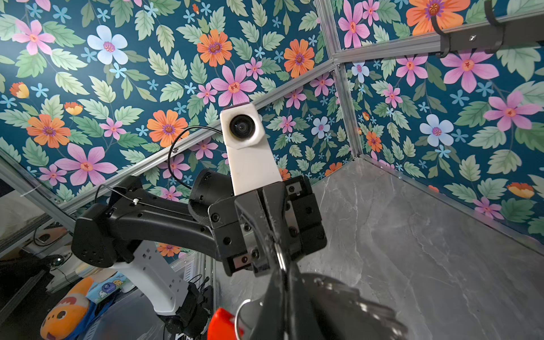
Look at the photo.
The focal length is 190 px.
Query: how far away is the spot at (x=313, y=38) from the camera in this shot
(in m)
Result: Approximately 0.682 m.
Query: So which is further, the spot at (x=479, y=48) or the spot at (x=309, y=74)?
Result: The spot at (x=309, y=74).
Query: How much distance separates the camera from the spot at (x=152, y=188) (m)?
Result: Approximately 0.682 m.
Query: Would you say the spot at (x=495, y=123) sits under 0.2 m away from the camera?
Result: No.
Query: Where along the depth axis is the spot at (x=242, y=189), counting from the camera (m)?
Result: Approximately 0.180 m.
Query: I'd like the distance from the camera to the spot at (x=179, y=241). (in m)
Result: Approximately 0.277 m.
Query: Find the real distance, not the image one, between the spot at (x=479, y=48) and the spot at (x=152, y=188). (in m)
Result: Approximately 0.916 m.
